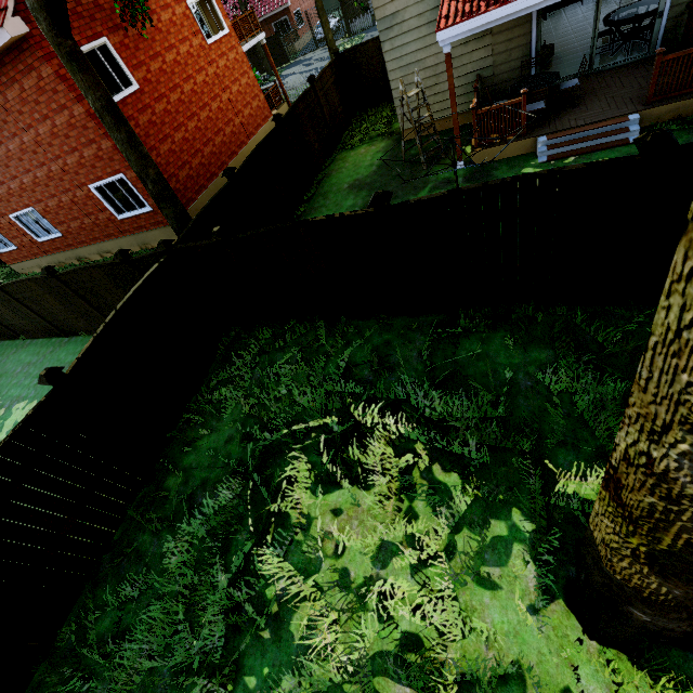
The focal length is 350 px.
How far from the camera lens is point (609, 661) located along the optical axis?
3188 millimetres

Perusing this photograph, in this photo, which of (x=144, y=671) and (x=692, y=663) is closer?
(x=692, y=663)

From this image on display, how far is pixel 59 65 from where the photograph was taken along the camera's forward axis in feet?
32.2

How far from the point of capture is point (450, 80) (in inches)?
327

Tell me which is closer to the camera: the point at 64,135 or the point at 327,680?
the point at 327,680

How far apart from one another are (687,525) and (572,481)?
2.65 metres

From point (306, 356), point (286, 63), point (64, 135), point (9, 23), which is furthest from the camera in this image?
point (286, 63)

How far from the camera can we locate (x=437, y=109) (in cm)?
1136

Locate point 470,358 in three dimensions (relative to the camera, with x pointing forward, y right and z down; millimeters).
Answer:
(5820, 2083, 209)

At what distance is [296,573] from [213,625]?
4.01ft

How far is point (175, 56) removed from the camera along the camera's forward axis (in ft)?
43.7

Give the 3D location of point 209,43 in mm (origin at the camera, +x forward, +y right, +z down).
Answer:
(14844, -5868, -12965)

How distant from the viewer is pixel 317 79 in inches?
513

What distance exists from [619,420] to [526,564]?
2.12 meters

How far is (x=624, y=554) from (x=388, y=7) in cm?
1322

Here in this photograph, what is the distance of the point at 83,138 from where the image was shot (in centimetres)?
1116

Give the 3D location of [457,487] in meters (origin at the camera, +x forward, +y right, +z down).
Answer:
(4.66, 1.49, 1.90)

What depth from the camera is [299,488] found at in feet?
17.8

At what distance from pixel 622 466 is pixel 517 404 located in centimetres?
315

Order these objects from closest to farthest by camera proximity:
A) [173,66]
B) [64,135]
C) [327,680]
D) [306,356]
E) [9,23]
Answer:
[327,680] < [306,356] < [9,23] < [64,135] < [173,66]

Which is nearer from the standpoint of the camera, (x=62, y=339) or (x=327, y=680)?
(x=327, y=680)

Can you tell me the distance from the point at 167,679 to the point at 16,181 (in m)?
17.5

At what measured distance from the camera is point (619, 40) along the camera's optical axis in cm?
1016
